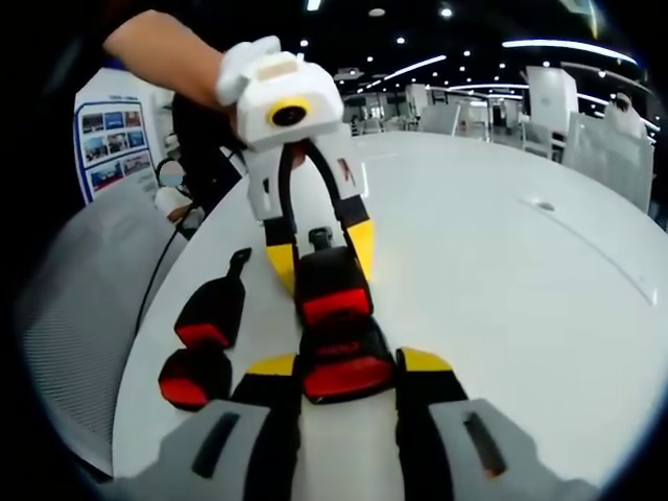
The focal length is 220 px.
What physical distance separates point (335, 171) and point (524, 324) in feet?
0.606

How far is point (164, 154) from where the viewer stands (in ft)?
5.151

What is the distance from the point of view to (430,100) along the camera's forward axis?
14.982 ft

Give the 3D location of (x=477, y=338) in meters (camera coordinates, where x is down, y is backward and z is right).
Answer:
(0.055, -0.121, 0.092)

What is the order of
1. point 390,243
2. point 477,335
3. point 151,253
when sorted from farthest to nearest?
1. point 151,253
2. point 390,243
3. point 477,335

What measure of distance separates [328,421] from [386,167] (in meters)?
0.545

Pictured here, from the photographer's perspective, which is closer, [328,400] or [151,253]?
[328,400]

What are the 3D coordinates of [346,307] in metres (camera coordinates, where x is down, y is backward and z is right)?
(0.031, -0.135, 0.003)

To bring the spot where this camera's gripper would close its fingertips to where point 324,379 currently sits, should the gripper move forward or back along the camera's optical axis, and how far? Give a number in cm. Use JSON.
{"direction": "back", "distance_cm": 3.0}

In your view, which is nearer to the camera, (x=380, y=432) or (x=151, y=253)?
(x=380, y=432)

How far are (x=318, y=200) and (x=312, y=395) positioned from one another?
334 mm

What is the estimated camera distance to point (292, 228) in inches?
6.46

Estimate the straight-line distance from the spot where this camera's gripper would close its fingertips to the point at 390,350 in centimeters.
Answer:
2.9

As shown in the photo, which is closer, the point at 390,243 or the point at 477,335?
the point at 477,335

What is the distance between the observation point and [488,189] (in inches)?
12.88

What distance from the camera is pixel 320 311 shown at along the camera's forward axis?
5.27 inches

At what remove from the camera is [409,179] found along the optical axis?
416mm

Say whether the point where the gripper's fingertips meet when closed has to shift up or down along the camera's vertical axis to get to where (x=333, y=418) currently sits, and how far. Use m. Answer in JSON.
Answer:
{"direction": "down", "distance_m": 0.027}

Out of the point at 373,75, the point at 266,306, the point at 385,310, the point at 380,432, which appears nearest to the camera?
the point at 380,432

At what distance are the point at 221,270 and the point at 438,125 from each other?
4.820 ft

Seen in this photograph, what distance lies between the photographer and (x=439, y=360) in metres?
0.087

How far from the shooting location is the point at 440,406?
0.180ft

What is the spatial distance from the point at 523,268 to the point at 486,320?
0.085 metres

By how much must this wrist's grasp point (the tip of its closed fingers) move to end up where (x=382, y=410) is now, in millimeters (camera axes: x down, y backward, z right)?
(22, 27, 19)

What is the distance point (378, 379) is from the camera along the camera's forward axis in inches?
3.80

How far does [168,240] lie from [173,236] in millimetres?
19

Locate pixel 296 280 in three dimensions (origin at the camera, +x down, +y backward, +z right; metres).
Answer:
(0.017, -0.160, -0.033)
